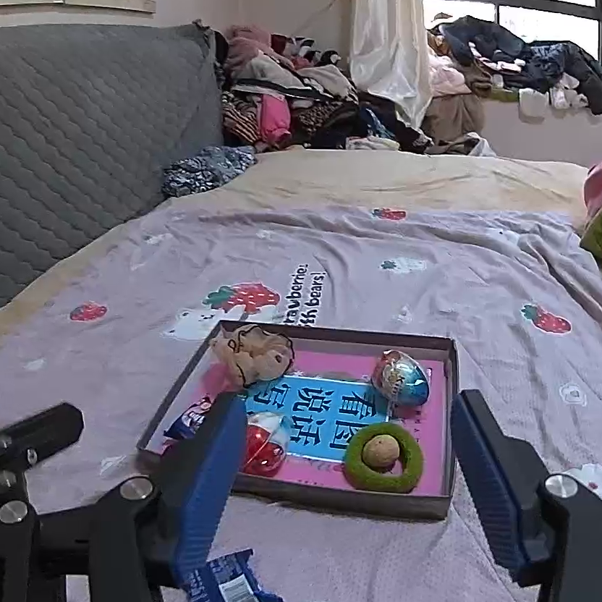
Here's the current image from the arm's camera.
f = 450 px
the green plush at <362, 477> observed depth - 36.8 centimetres
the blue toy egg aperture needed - 6.6 centimetres
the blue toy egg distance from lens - 44.7 centimetres
